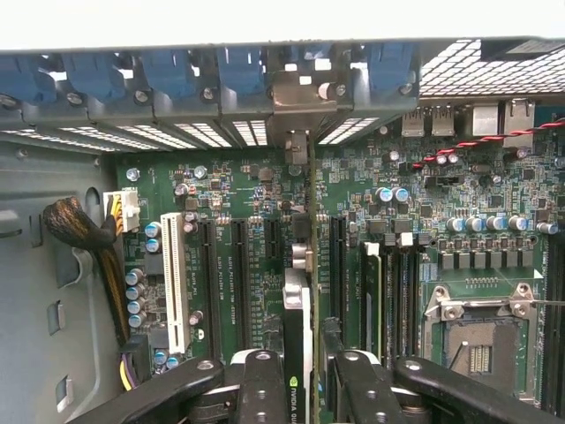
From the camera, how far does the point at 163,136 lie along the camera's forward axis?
151 millimetres

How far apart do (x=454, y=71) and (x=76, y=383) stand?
9.20 inches

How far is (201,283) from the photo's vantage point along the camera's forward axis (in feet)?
0.735

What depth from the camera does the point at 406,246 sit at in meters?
0.207

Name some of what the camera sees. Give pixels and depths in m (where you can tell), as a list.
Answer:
- gpu (297,344)
- motherboard (238,194): 0.219 m
- empty processor socket (477,339): 0.230 m

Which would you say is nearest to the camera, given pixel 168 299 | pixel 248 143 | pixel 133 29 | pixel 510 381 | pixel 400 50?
pixel 133 29

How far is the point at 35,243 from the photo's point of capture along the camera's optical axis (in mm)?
153

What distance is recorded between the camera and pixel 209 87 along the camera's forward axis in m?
0.106

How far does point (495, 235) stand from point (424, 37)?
0.651ft

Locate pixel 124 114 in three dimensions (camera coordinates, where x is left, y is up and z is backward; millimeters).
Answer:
(49, 32, -108)

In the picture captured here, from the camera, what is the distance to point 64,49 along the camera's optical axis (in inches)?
2.63

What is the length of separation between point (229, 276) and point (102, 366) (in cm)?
9.1

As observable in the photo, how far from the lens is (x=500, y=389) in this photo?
0.767 feet

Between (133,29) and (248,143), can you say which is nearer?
(133,29)

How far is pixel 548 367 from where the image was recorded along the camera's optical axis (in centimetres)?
23.4

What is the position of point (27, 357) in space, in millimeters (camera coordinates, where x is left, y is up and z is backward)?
(108, -60, -146)

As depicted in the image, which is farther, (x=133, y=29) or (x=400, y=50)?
(x=400, y=50)

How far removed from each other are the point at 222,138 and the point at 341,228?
9.3 centimetres
